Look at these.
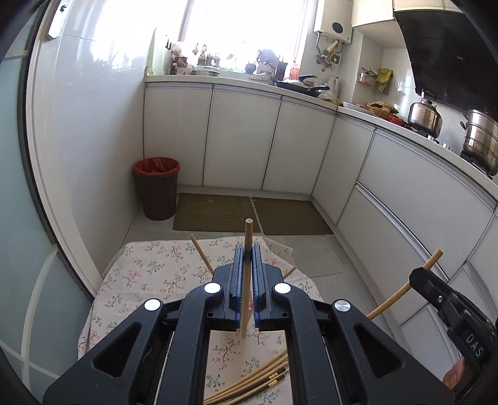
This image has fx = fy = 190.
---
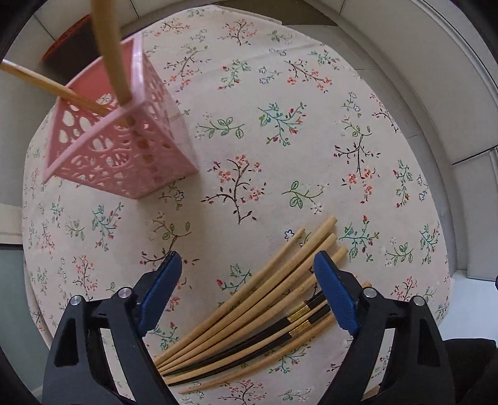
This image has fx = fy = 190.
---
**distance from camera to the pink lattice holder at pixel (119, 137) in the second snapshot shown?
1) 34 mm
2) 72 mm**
2

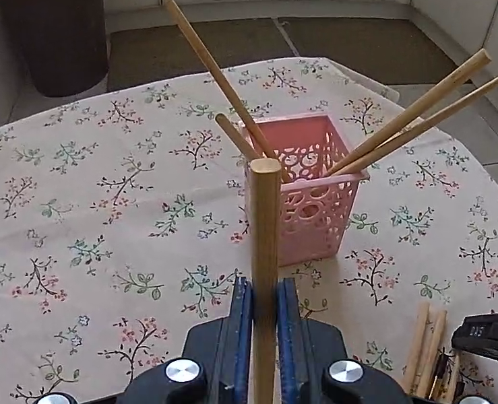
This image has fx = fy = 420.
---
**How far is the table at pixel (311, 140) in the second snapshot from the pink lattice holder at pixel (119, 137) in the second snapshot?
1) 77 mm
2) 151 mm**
2

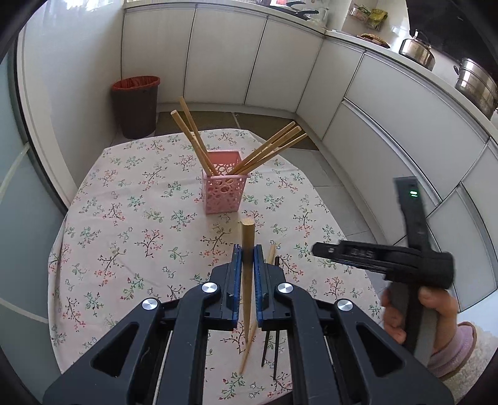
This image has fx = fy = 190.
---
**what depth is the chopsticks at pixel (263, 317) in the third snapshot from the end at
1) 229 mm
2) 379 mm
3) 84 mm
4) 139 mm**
4

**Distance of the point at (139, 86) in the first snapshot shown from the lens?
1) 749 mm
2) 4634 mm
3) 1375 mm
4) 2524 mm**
1

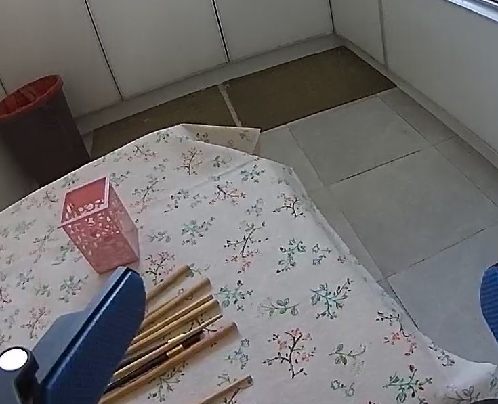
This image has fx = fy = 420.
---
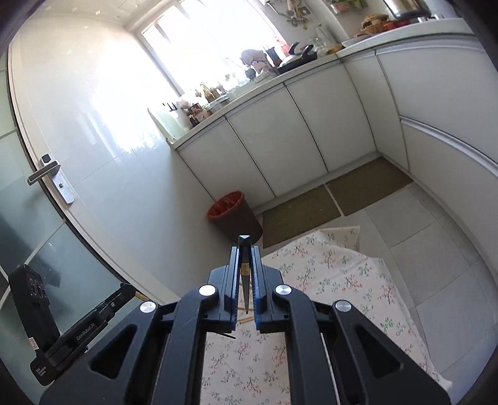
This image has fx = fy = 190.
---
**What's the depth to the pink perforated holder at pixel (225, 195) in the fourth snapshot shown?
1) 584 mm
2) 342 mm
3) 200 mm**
2

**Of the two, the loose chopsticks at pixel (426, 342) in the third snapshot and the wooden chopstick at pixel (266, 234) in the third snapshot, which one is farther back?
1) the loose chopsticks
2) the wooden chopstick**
1

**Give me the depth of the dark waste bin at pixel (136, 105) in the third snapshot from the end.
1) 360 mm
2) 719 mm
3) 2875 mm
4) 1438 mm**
2

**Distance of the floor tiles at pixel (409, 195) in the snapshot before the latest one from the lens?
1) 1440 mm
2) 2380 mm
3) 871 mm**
3

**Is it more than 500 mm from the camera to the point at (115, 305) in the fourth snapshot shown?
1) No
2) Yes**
1

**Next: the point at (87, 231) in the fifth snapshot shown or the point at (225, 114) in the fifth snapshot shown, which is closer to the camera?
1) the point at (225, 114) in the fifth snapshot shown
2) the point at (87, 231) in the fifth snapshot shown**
2

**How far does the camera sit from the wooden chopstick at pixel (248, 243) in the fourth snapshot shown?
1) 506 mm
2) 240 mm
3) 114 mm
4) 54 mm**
3

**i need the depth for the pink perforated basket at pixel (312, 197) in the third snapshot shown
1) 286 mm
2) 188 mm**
1

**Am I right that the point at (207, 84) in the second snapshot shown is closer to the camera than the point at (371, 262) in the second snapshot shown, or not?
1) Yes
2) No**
2

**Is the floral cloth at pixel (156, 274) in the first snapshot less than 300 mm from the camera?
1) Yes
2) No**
2

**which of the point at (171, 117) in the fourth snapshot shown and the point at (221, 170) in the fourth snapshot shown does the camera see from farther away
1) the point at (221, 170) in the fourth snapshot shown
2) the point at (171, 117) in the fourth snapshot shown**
2

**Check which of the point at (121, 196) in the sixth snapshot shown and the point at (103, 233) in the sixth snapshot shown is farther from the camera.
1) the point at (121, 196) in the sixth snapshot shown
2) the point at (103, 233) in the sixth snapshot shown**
1

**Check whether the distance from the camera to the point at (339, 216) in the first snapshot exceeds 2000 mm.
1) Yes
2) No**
2

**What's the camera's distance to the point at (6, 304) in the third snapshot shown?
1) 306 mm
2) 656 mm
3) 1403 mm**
1

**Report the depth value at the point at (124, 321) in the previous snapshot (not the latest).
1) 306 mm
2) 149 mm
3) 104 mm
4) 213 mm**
3

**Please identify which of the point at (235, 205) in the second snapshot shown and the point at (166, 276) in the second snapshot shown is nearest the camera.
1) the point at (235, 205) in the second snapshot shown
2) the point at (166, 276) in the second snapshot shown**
2

